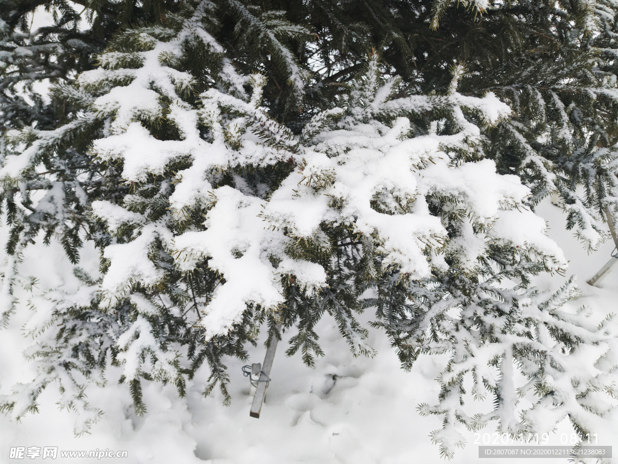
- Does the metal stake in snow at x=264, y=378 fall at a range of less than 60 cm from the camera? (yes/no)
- no
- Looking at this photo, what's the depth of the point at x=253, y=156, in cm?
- The point at x=253, y=156 sits about 59 cm away.
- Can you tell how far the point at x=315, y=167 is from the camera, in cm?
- It's about 51 cm away.
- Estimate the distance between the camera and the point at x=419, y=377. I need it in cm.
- It's roughly 132 cm from the lens.
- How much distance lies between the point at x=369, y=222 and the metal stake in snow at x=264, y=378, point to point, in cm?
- ~83 cm
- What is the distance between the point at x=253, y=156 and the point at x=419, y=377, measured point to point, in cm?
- Approximately 112 cm.
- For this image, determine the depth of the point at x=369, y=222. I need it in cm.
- It's about 50 cm away.
